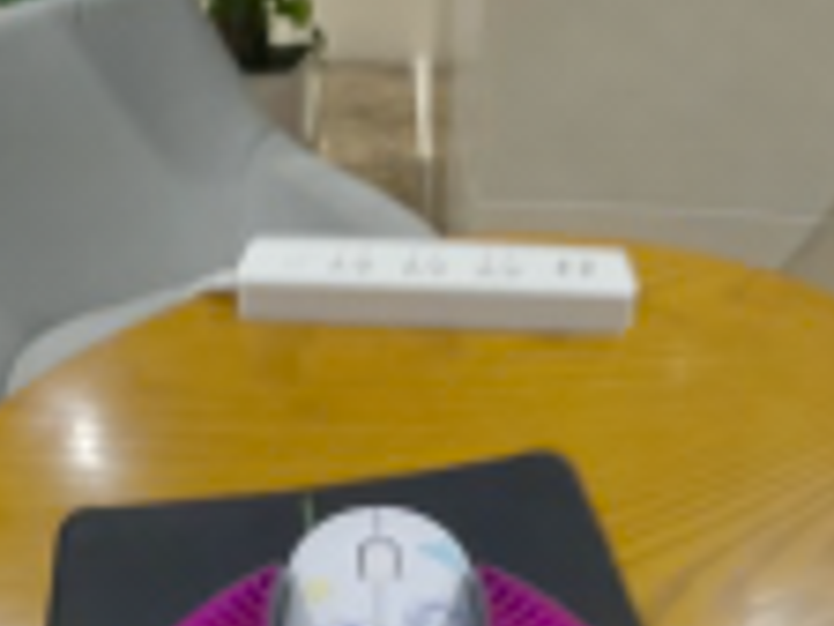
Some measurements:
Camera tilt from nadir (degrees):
52
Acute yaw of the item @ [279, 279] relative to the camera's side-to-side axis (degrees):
0
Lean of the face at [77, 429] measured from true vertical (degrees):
90
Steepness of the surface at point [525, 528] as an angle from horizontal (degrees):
1
